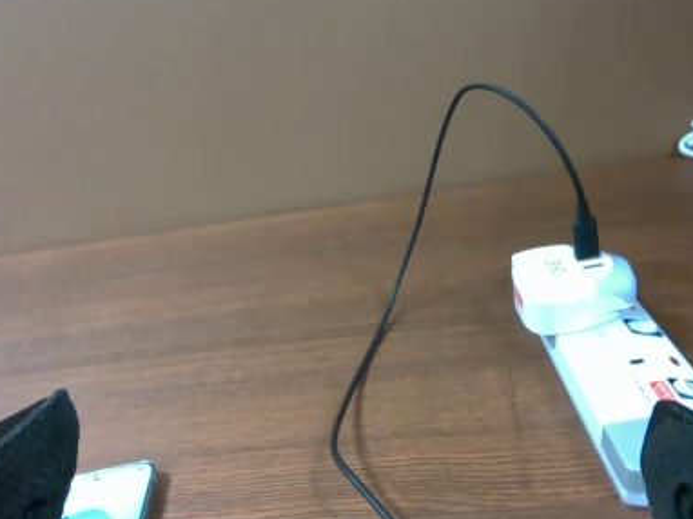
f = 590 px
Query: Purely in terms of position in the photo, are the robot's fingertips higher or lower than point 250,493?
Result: In the photo, the robot's fingertips appear higher than point 250,493.
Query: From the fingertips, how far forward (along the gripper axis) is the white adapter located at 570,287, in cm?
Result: 22.1 cm.
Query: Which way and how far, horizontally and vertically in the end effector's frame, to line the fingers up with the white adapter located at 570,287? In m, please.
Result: Go 0.120 m to the right and 0.110 m down.
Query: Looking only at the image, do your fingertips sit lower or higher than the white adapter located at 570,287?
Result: In the image, the fingertips appear lower than the white adapter located at 570,287.
